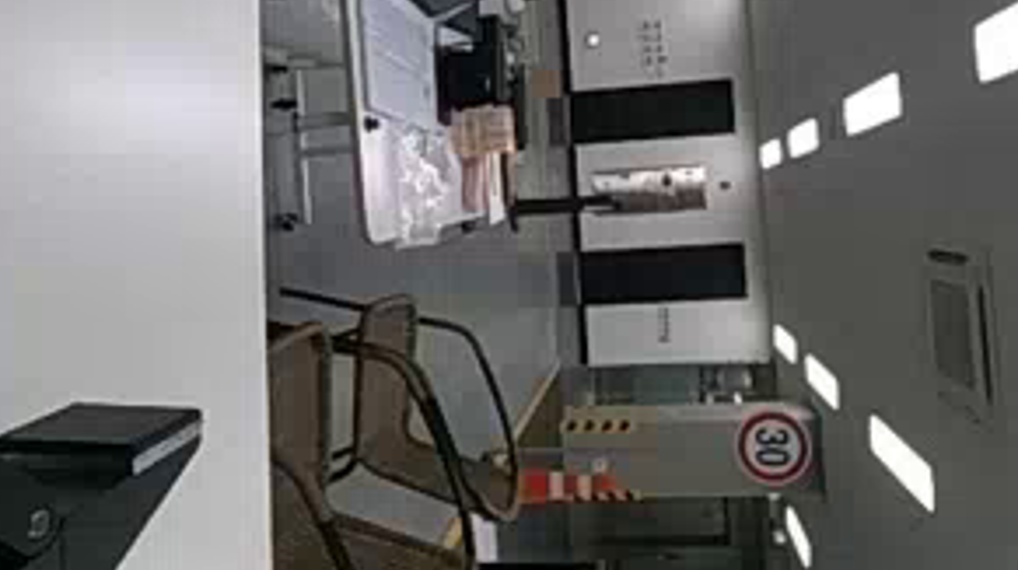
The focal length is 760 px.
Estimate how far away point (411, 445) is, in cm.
203.5
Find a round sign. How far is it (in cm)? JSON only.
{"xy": [774, 452], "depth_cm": 460.9}
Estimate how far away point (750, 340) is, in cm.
829.5
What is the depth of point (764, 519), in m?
8.481
